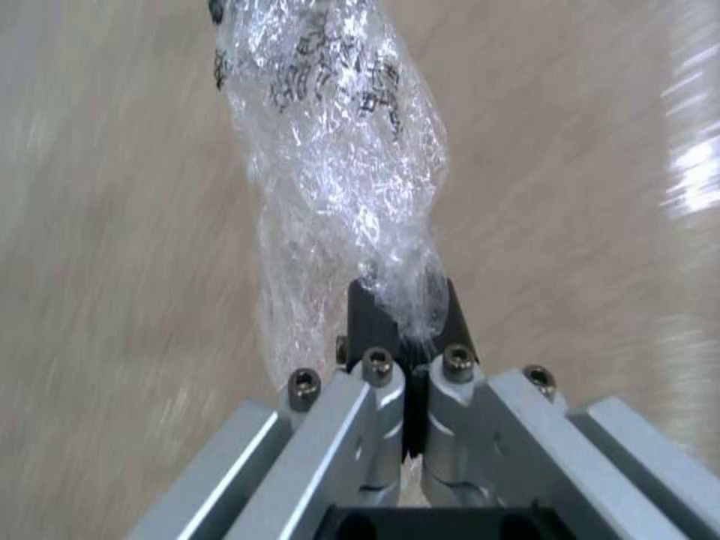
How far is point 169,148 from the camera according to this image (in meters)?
0.255

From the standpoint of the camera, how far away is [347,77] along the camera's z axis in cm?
12.8

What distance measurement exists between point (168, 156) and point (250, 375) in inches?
5.06

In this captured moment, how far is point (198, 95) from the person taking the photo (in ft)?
0.865

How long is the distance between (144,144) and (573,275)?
315 mm

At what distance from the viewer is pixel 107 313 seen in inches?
9.15

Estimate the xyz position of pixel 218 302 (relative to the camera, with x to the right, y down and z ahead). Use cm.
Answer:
(-9.4, 1.6, 24.0)

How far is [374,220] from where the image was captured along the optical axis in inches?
4.99

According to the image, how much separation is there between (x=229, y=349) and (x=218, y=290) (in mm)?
30

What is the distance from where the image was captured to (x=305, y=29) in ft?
0.426

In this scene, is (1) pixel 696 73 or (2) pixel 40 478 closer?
(2) pixel 40 478

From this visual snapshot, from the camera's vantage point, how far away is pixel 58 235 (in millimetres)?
238

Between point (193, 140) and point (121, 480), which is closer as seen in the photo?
point (121, 480)

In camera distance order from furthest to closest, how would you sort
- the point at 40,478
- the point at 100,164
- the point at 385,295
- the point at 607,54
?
the point at 607,54 → the point at 100,164 → the point at 40,478 → the point at 385,295

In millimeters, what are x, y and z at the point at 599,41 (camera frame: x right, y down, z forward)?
(201, -144, 306)

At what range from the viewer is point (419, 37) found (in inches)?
11.42

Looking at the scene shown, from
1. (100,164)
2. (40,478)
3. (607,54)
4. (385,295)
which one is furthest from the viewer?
(607,54)

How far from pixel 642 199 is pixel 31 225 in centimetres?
43.8

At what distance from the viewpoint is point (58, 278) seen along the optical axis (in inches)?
9.18

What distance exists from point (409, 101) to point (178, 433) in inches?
7.89

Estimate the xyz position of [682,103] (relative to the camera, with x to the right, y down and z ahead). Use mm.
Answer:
(268, -104, 303)

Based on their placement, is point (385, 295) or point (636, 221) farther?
point (636, 221)

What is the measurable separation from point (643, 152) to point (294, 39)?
11.70 inches
